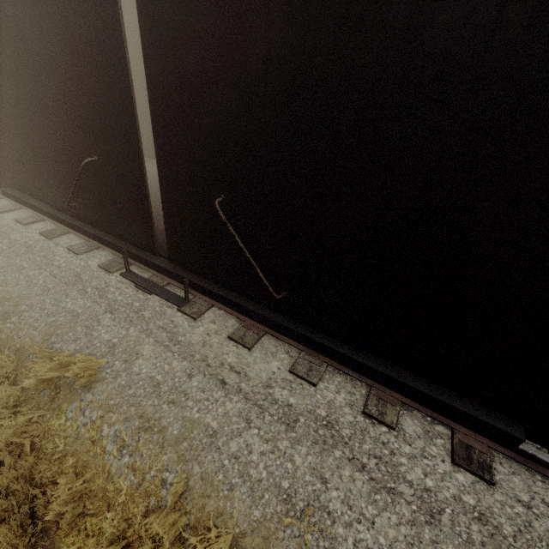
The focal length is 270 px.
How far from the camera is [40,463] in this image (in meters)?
2.92

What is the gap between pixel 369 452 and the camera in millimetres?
3023

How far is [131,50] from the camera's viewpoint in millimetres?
6266

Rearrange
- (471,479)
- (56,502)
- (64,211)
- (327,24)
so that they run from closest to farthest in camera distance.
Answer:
(327,24) < (56,502) < (471,479) < (64,211)

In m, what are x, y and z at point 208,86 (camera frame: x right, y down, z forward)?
(-0.50, -1.44, 2.10)

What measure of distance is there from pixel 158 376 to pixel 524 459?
4.37m

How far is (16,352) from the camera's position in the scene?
3924mm

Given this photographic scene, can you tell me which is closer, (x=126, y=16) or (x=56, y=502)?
(x=56, y=502)

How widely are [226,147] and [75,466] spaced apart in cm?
378

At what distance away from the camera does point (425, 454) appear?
3020mm

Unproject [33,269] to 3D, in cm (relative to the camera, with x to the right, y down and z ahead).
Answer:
(-458, -9, 523)

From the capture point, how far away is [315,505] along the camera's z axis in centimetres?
267

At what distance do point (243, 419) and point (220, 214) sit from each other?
242 cm

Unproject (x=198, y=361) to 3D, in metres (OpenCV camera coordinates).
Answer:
(-1.06, 1.22, 3.85)

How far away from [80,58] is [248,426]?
13.8ft

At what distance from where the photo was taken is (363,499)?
8.98ft

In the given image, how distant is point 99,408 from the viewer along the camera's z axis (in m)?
3.34

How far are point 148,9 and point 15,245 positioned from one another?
596 centimetres

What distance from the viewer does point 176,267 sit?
331cm

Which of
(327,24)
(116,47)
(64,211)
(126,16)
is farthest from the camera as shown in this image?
(126,16)

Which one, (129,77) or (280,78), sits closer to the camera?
(280,78)

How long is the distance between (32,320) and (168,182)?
3.46 metres
